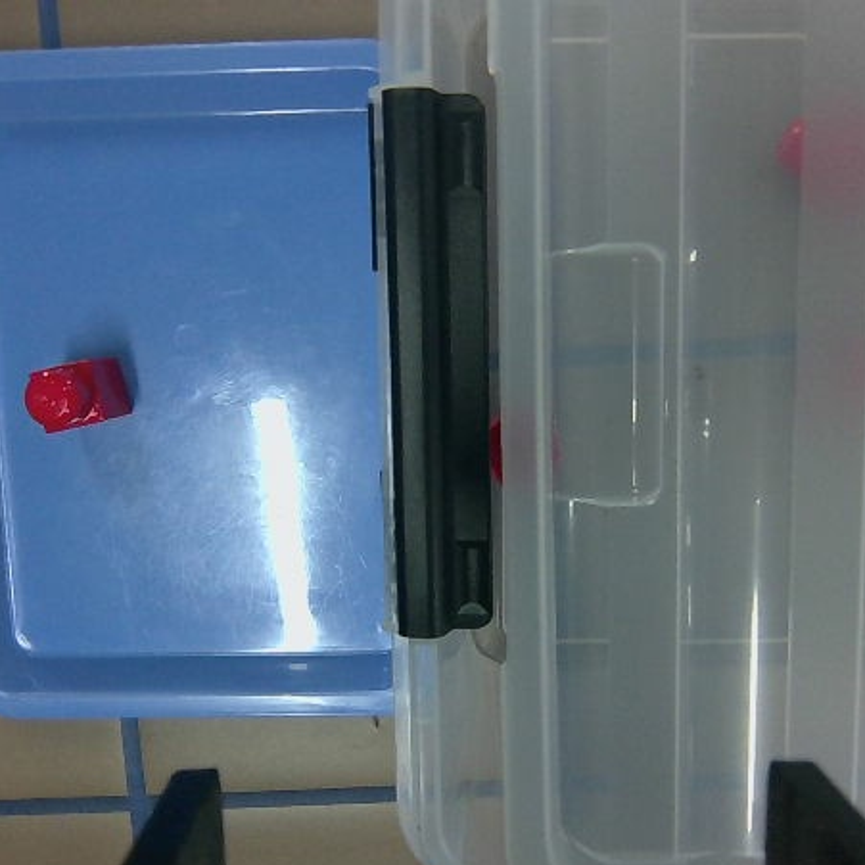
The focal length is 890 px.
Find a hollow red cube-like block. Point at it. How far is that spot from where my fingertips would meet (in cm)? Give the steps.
Where the fingertips would meet: pixel (488, 782), depth ≈ 16.0 cm
Hollow red cube-like block: pixel (75, 394), depth ≈ 42.2 cm
Forward = object depth - fingertip depth = 42.2 - 16.0 = 26.2 cm
Right of the fingertips ≈ -17.5 cm
Down from the fingertips ≈ -9.1 cm
Distance = √(forward² + right² + down²) = √(26.2² + (-17.5)² + (-9.1)²) = 32.8 cm
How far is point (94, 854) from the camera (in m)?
0.50
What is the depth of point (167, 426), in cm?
46.8
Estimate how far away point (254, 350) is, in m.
0.46
